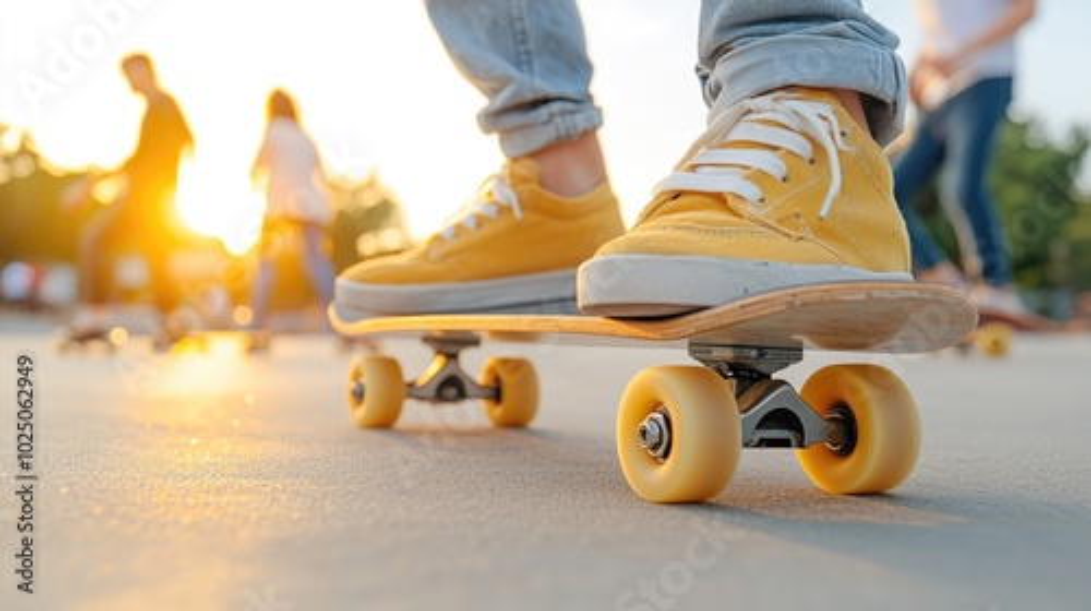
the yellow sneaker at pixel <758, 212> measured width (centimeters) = 9.1
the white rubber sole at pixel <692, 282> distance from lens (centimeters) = 85.8
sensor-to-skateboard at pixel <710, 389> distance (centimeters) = 85.4
